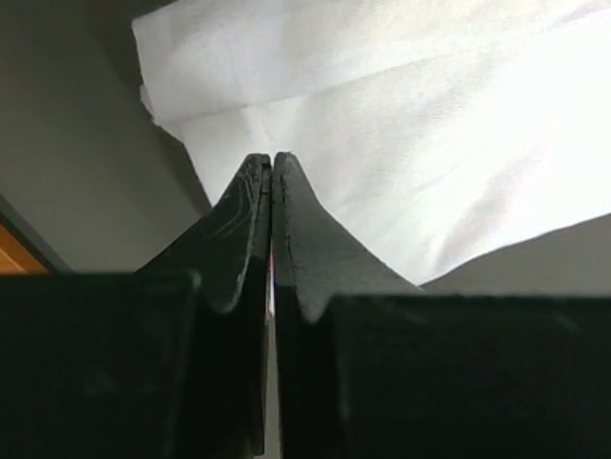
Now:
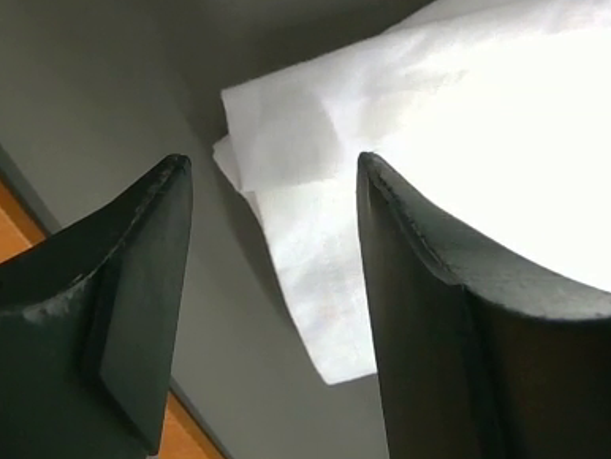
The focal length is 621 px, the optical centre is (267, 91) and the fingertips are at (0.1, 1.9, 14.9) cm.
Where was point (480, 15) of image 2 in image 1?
out of view
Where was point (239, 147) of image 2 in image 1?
[151, 79]
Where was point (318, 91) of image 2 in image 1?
[234, 11]
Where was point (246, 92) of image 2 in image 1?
[156, 20]
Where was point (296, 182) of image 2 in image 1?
[216, 110]
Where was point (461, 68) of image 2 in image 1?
out of view
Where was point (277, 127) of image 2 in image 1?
[191, 55]
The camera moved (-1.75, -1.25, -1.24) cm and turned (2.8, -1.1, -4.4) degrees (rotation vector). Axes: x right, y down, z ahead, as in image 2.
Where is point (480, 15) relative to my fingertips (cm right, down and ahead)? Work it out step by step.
In image 1: out of view, so can't triangulate
Depth ≈ 15.9 cm
Right of the camera = (x - centre x) * depth / focal length = (480 - 267) * 15.9 / 621 = 5.5 cm
Down from the camera = (y - centre y) * depth / focal length = (15 - 91) * 15.9 / 621 = -1.9 cm
Offset = (right, down, depth) - fingertips = (5.5, -1.9, 15.9) - (0.1, 1.9, 14.9) = (5.4, -3.8, 1.0) cm
Between the fingers? no
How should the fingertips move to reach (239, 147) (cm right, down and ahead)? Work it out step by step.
In image 1: (151, 79)
Lens distortion: small
Without the rotation = (151, 79) rotated by (-2.8, 1.1, 4.4) degrees = (163, 101)
Disparity in x = 163 - 239 = -76 px
Pixels from centre = 163 - 267 = -104 px
Depth = (focal length * move right - pixels from centre * move ahead) / disparity = (621 * (-1.75) - (-104) * (-1.24)) / (-76) = (-1086.75 - 128.96) / (-76) = -1215.71 / (-76) = 16.0 cm
Right of the camera = (x - centre x) * depth / focal length = (239 - 267) * 16.0 / 621 = -0.7 cm
Down from the camera = (y - centre y) * depth / focal length = (147 - 91) * 16.0 / 621 = 1.4 cm
Offset = (right, down, depth) - fingertips = (-0.7, 1.4, 16.0) - (0.1, 1.9, 14.9) = (-0.8, -0.5, 1.1) cm
Between the fingers? maybe
